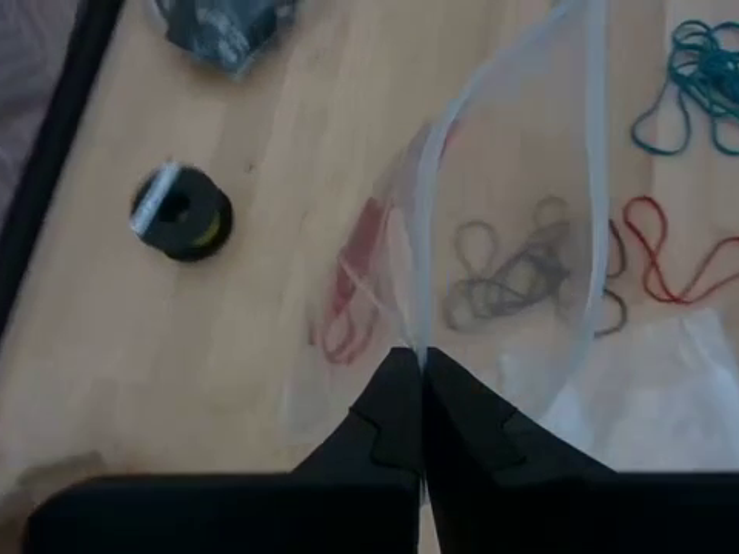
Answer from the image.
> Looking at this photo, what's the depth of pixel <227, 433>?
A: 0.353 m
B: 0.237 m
A
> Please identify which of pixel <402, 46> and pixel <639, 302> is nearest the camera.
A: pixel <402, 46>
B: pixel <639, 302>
B
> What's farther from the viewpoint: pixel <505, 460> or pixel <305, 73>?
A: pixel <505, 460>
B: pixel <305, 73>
B
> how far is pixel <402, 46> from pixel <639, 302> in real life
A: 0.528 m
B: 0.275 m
B
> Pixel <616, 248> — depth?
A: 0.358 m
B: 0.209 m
A
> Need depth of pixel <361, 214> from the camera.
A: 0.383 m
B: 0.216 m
A
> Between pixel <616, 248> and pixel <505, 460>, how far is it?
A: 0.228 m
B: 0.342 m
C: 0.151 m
B
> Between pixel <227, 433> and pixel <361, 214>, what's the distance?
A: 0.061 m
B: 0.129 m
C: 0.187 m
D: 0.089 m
C
